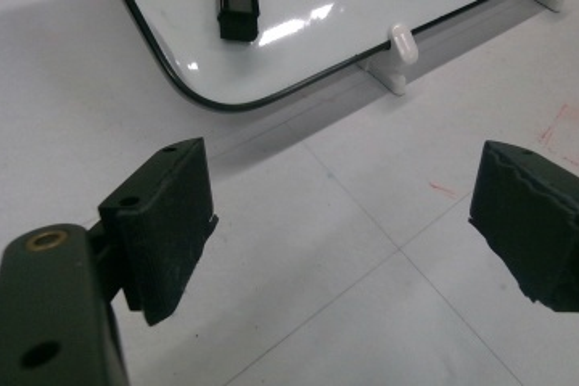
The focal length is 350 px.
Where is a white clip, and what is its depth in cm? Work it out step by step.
Pixel: (385, 65)
Edge pixels: (379, 81), (413, 38)
Size in pixels = √((413 - 379)² + (81 - 38)²) = 55 px
Real size ≈ 3.3 cm
Distance = focal length · real size / size in pixels = 350 · 3.3 / 55 = 21.0 cm
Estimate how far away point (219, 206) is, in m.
0.164
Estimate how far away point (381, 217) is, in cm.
16.7
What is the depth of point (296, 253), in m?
0.155
